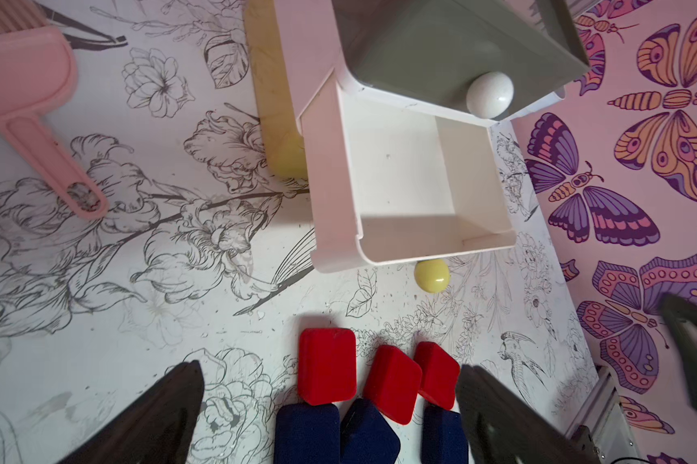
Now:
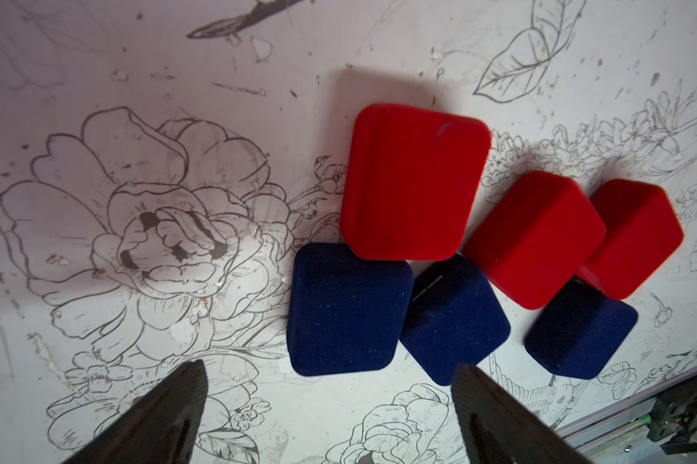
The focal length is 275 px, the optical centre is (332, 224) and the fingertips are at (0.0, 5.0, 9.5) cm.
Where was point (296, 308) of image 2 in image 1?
[278, 454]
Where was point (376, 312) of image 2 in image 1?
[323, 438]
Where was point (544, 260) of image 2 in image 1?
[399, 391]
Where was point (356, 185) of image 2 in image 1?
[303, 367]
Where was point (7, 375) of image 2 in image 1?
out of view
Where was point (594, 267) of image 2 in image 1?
[425, 390]
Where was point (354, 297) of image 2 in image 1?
[310, 433]
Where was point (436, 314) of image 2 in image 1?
[356, 435]
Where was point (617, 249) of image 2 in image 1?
[430, 378]
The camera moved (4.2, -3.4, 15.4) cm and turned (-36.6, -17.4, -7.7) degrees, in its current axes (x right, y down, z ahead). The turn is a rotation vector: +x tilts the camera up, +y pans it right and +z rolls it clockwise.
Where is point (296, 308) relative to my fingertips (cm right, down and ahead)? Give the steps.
Same point in image 1: (278, 454)
Lens distortion: small, but non-square pixels can throw off triangulation
Depth ~ 12.2 cm
Right of the camera ~ -1.6 cm
Down from the camera ~ 3.5 cm
Offset = (right, down, depth) - fingertips = (-1.6, 3.5, 12.2) - (0.0, 5.0, 9.5) = (-1.6, -1.5, 2.7) cm
If I closed now, would that point be between the fingertips? no
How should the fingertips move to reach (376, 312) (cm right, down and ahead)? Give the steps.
Same point in image 1: (323, 438)
Lens distortion: small, but non-square pixels can throw off triangulation
Depth ~ 12.5 cm
Right of the camera ~ 2.0 cm
Down from the camera ~ 3.8 cm
Offset = (right, down, depth) - fingertips = (2.0, 3.8, 12.5) - (0.0, 5.0, 9.5) = (2.0, -1.2, 3.0) cm
If I closed now, would that point be between the fingertips? no
